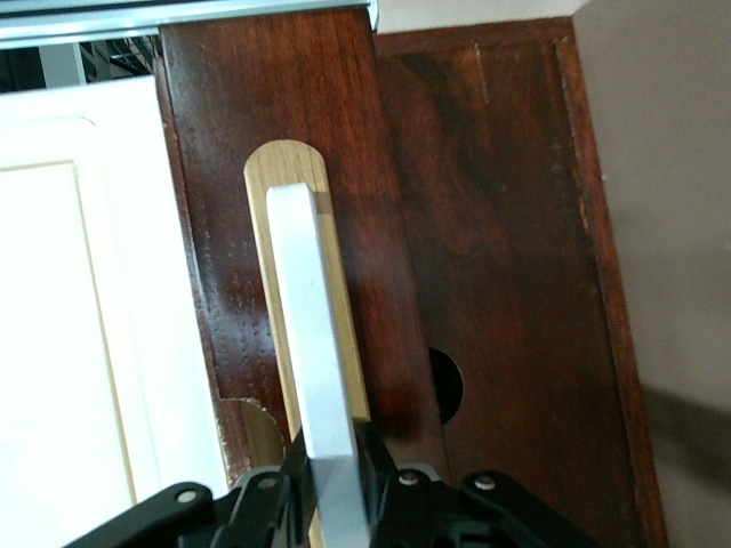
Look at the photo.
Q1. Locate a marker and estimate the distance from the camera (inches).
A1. This image doesn't seem to have a marker in it.

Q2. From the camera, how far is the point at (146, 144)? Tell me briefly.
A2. 7.6 inches from the camera.

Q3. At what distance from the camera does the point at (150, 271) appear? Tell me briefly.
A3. Roughly 7.7 inches.

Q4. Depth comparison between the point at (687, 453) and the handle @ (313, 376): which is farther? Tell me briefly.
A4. The point at (687, 453) is further away.

